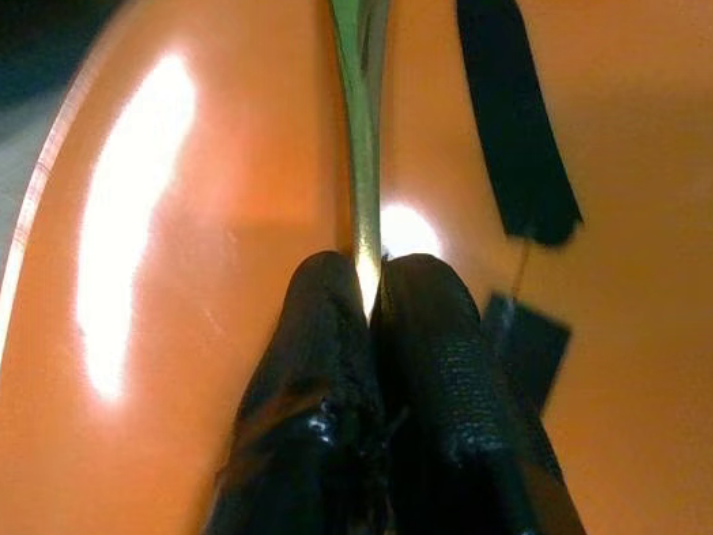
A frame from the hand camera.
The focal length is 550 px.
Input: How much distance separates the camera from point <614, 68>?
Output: 119 millimetres
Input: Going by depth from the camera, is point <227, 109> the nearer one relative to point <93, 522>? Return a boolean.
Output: false
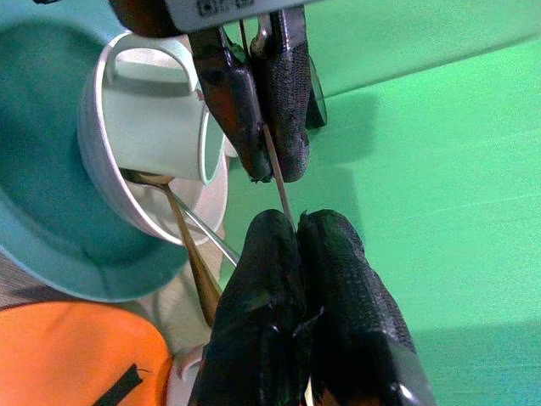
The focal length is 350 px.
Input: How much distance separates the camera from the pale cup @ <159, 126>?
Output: 212 millimetres
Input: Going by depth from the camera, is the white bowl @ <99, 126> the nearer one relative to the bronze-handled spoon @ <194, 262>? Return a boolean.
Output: true
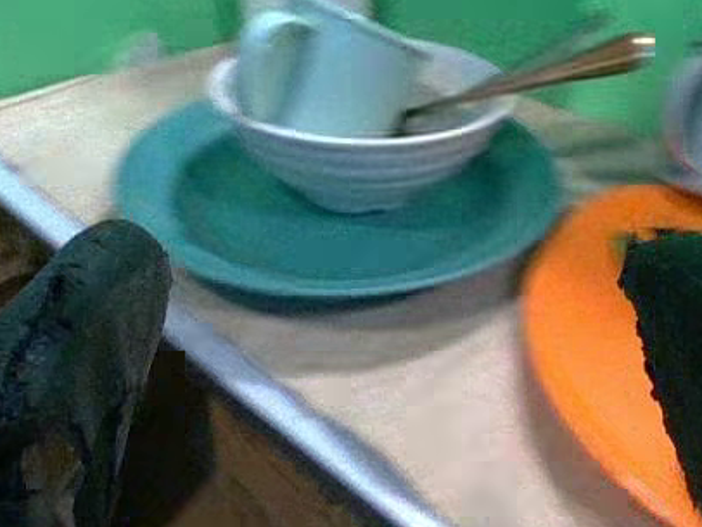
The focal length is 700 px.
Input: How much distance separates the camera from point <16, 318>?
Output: 70 millimetres
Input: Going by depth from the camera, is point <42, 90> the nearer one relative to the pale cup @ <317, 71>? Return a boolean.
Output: false
